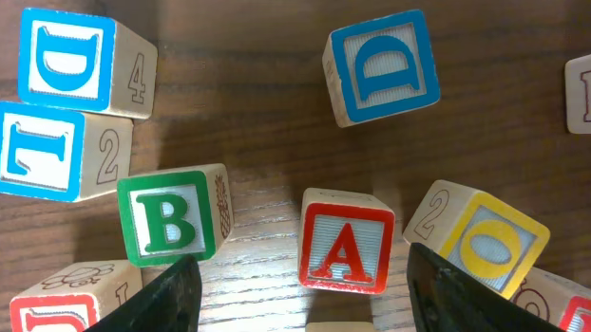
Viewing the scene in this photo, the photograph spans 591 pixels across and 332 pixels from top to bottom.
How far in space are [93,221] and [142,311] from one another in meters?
0.089

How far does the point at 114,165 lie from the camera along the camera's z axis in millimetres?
118

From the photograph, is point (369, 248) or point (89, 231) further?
point (89, 231)

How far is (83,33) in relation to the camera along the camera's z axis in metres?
0.096

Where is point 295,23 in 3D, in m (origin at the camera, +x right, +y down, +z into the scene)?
(0.000, -0.059, 0.126)

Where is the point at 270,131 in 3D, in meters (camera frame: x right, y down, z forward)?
(-0.010, -0.014, 0.129)

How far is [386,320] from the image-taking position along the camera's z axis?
135 mm

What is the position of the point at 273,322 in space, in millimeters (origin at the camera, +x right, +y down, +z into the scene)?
(-10, 69, 135)

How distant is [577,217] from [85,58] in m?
0.199

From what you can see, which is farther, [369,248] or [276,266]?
[276,266]

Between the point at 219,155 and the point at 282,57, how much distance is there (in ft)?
0.158

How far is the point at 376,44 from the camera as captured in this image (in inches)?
3.78

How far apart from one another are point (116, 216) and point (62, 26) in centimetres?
7.5

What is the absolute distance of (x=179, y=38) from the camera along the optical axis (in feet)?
0.415

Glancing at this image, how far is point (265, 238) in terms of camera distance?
5.21 inches

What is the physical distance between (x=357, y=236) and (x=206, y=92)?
0.273ft

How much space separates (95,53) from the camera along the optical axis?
0.097 metres

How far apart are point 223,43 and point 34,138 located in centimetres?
7.5

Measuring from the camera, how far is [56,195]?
3.95 inches

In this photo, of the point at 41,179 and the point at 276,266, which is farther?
the point at 276,266

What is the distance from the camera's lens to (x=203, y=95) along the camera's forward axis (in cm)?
12.8
